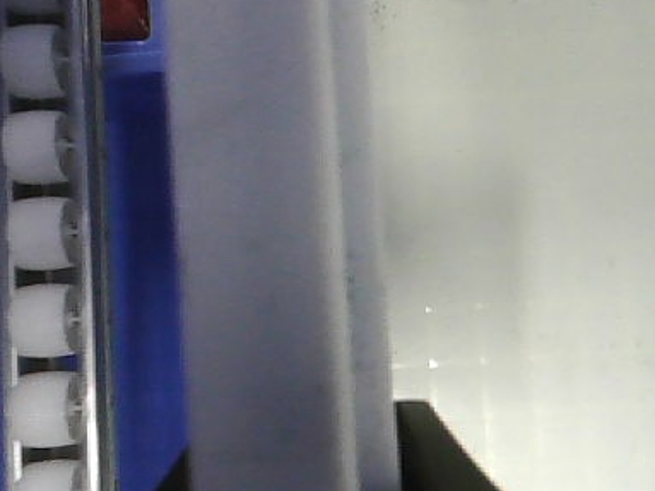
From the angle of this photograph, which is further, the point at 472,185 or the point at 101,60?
the point at 101,60

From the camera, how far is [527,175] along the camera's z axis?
286mm

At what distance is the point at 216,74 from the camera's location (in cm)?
8.7

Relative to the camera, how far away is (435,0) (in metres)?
0.294

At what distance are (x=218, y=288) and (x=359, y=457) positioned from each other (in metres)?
0.027

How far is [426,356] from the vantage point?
296mm

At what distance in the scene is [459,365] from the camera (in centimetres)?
29.4

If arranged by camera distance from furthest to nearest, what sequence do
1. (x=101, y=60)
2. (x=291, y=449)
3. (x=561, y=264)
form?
(x=101, y=60)
(x=561, y=264)
(x=291, y=449)

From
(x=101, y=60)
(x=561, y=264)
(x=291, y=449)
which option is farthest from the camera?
(x=101, y=60)

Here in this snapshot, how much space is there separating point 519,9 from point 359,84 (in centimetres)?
22.0

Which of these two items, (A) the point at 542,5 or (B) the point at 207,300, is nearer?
(B) the point at 207,300

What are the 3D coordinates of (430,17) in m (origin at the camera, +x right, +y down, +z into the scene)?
(0.035, -0.079, 0.294)

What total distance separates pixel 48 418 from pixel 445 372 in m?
0.153

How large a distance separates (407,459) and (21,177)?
10.84 inches

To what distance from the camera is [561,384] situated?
29.0 cm

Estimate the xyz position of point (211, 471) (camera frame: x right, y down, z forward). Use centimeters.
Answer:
(-1.2, 2.3, 8.5)

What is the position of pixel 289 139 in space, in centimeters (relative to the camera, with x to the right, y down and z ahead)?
(-0.4, -1.1, 8.6)

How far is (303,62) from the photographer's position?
0.086 m

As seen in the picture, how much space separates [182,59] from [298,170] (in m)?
0.017

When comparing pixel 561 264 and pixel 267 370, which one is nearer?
pixel 267 370

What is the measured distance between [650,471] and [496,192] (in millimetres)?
108

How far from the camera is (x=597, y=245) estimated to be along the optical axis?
285 millimetres

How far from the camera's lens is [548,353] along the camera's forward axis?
0.950 feet
